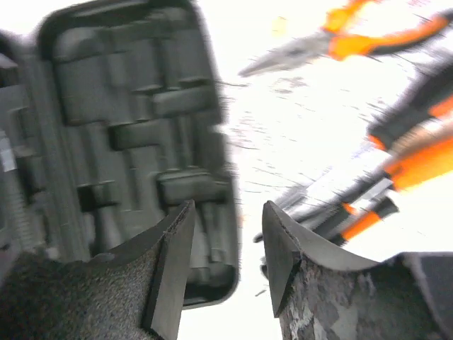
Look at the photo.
In this shot, the vertical image direction of the tool case near (x=110, y=112) with respect to the pliers near (x=330, y=42) is down.
For it to be horizontally centred in the picture, the tool case near (x=110, y=112) would have to travel to the right.
From the jaws, the pliers near (x=330, y=42) is off to the right as seen in the photo.
